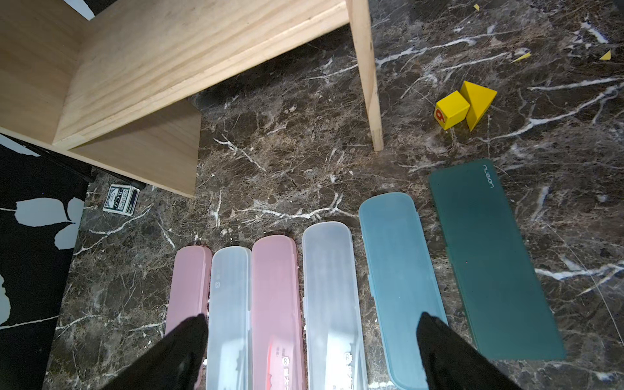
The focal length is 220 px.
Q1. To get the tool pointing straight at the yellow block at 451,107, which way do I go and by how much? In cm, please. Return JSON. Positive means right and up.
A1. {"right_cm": 18.7, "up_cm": 6.1}

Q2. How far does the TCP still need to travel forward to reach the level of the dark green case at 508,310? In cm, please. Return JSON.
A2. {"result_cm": 9.2}

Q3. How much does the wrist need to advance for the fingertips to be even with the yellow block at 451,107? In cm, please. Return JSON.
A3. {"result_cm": 24.8}

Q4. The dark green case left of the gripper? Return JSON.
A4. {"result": false}

